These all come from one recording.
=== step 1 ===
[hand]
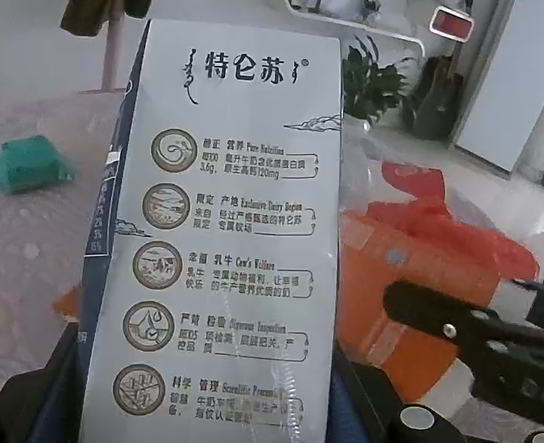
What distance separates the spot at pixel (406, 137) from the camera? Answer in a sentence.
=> That's 259.8 centimetres.
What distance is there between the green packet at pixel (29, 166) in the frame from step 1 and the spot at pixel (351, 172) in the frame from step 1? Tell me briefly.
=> About 22.4 centimetres apart.
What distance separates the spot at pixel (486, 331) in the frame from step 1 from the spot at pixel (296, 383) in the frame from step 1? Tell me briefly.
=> ~8.8 centimetres
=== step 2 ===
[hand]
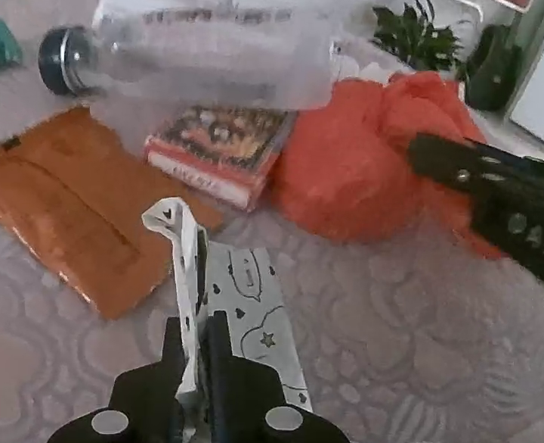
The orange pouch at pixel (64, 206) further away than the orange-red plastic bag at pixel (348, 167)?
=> no
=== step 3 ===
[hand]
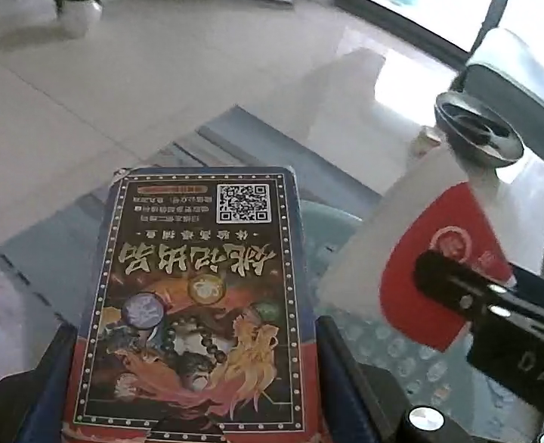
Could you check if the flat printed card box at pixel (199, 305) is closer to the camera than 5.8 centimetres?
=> no
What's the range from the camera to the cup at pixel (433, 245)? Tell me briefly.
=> Somewhere near 19.5 centimetres.
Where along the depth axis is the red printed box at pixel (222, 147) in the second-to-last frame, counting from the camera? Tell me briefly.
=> 21.8 centimetres, roughly.
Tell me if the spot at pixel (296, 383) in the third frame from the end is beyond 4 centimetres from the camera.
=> yes
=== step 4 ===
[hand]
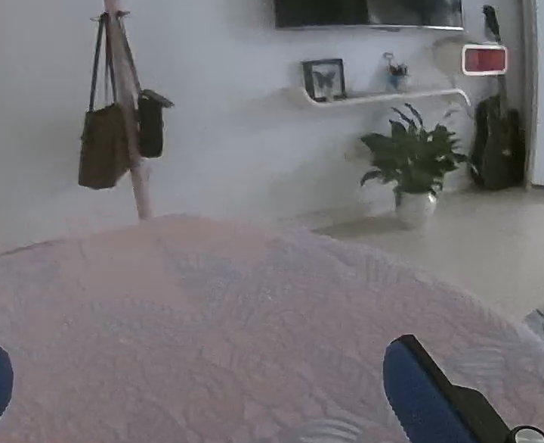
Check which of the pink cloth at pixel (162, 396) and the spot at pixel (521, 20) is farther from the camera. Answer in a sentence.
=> The spot at pixel (521, 20) is more distant.
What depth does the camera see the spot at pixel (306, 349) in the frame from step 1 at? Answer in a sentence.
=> Its depth is about 10.0 centimetres.
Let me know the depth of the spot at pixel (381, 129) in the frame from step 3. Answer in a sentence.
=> I'd estimate 97.3 centimetres.
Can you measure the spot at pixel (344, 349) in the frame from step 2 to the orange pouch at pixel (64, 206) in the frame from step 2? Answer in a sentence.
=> The distance is about 12.9 centimetres.
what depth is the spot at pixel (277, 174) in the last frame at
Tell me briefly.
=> Approximately 191.5 centimetres.
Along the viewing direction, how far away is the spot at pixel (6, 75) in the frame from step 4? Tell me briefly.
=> 134.7 centimetres from the camera.
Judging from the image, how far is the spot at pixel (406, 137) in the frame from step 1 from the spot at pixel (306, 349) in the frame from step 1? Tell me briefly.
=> Close to 266.7 centimetres.
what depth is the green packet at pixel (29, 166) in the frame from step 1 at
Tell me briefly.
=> Close to 26.3 centimetres.
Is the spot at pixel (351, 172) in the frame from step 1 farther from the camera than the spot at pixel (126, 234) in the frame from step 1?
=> yes
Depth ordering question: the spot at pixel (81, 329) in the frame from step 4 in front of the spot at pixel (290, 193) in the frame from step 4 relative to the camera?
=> yes
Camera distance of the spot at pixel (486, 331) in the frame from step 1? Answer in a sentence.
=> I'd estimate 14.9 centimetres.
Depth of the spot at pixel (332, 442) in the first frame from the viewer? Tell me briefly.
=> 9.3 centimetres or so.
